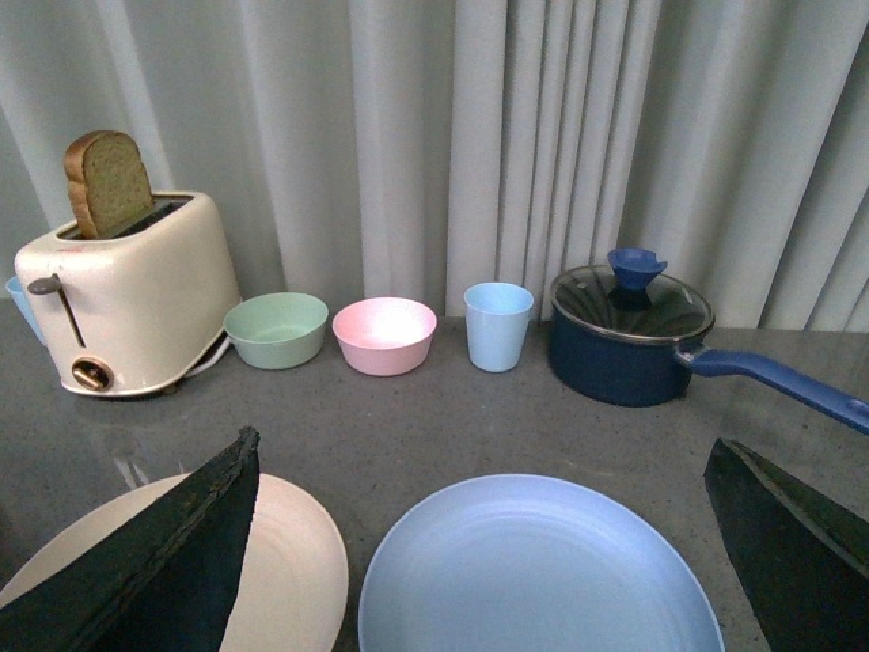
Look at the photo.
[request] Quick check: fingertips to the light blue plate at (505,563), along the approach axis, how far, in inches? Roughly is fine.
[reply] Approx. 7 inches.
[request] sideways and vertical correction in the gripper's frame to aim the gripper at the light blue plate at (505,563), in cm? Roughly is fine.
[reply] Shift 4 centimeters to the right and 27 centimeters down.
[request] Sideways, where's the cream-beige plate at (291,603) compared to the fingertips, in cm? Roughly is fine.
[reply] Approximately 11 centimeters to the left.
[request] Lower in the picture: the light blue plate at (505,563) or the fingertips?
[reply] The light blue plate at (505,563) is lower in the picture.
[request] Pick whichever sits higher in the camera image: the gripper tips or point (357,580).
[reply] The gripper tips are higher in the camera image.
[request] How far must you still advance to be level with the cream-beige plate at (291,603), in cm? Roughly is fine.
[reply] The cream-beige plate at (291,603) is 14 centimeters ahead.
